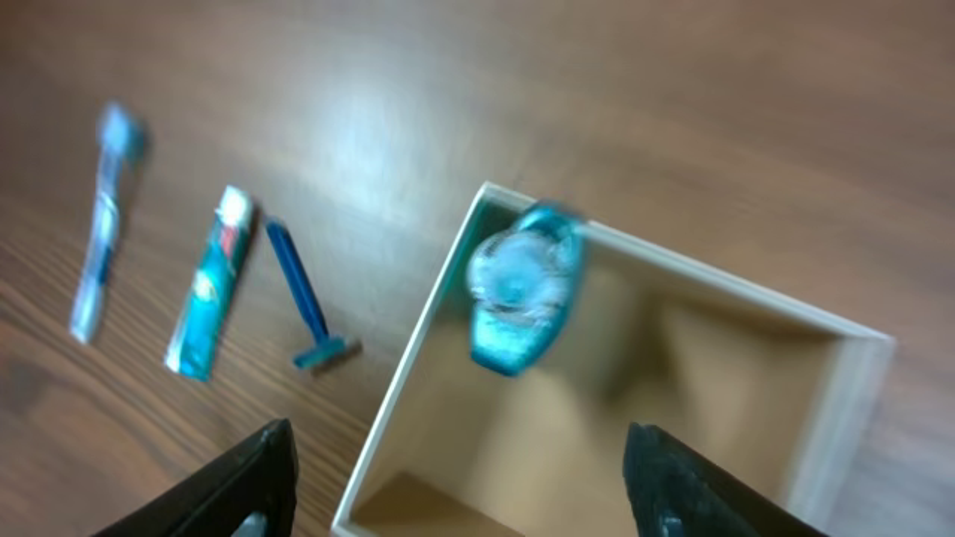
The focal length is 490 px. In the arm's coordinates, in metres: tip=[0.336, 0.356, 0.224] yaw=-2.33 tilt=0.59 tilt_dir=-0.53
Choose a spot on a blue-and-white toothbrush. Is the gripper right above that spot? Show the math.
Blue-and-white toothbrush: pixel (121, 129)
Where the gripper would land: (525, 369)
Error right in the picture ≈ -0.331 m
Error up in the picture ≈ 0.188 m
Picture right, in the arm's axes = (cos(yaw), sin(yaw)) = (cos(-2.33), sin(-2.33)) = (-0.688, -0.725)
Picture up, in the arm's axes = (-sin(yaw), cos(yaw)) = (0.725, -0.688)
Move = error right × picture right + error up × picture up = -0.331 × (-0.688, -0.725) + 0.188 × (0.725, -0.688) = (0.364, 0.111) m
New position = tip + move = (0.336, 0.356) + (0.364, 0.111) = (0.700, 0.467) m
Distance to move = √(0.364² + 0.111²) = 0.381 m
Lined up (within 0.02 m)? 0.381 ≥ 0.02, so no
